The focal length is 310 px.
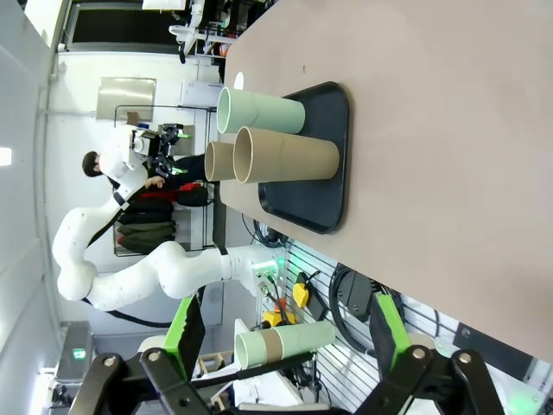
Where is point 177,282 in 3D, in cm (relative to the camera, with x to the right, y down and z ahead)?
(-29.7, 19.7, 88.6)

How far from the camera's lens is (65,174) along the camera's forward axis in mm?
3637

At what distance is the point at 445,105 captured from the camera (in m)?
0.31

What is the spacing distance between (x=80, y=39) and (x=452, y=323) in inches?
196.91

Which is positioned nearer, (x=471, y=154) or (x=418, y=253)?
(x=471, y=154)

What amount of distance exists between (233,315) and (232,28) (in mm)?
3335

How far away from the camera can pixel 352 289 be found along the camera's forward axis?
0.69m

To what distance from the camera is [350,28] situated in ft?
1.48

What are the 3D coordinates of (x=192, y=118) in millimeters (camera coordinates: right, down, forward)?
(-1191, -1355, 4130)

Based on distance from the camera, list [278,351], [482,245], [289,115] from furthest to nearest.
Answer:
[278,351] → [289,115] → [482,245]

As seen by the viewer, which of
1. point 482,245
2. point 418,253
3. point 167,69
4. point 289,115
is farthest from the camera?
point 167,69

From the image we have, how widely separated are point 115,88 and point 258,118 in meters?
4.15

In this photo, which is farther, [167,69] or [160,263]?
[167,69]

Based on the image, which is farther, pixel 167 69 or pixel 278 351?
pixel 167 69

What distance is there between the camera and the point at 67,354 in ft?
11.07

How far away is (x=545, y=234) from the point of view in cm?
21.6

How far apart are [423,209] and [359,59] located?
0.26m

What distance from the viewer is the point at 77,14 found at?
10.417 feet

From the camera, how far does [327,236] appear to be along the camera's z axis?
1.779ft

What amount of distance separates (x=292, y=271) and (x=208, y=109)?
12.353 feet

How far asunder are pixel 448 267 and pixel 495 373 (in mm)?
234

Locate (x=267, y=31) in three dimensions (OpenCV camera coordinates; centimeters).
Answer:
(-2.7, -49.4, 74.0)

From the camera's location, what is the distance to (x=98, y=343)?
13.194 ft
